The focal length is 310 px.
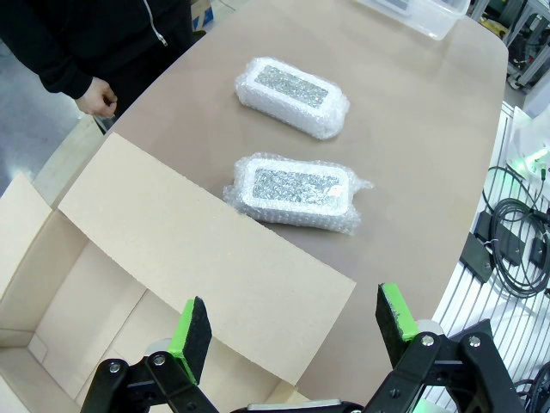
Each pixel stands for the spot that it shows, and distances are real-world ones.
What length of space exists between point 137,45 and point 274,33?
30.2cm

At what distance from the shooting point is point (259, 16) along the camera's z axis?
646mm

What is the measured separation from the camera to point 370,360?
0.41 m

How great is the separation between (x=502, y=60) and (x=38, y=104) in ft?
7.15

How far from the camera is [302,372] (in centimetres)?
29.3

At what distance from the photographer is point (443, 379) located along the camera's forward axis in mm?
96

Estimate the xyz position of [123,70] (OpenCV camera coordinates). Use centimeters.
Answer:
(-31.5, -31.0, 57.7)

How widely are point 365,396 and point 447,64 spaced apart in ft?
2.46

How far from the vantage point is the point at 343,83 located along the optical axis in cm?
59.7

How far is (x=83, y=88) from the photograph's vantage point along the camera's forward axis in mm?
535

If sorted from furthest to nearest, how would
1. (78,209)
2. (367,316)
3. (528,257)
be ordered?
(528,257), (367,316), (78,209)

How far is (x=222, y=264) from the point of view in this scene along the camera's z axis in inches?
12.88

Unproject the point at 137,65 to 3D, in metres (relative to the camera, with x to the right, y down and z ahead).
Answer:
(-0.285, -0.321, 0.587)

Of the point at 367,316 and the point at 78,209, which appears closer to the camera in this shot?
the point at 78,209

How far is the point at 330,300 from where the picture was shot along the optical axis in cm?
32.2

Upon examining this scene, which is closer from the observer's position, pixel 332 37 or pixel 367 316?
pixel 367 316

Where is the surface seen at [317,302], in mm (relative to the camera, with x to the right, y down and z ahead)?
(53, 96, 322)

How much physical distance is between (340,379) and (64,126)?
64.82 inches

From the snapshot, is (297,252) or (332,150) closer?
(297,252)

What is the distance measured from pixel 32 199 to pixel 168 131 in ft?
0.83

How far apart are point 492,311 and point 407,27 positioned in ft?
2.33

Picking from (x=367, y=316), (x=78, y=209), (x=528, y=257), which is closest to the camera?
(x=78, y=209)

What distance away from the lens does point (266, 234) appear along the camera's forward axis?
1.122ft
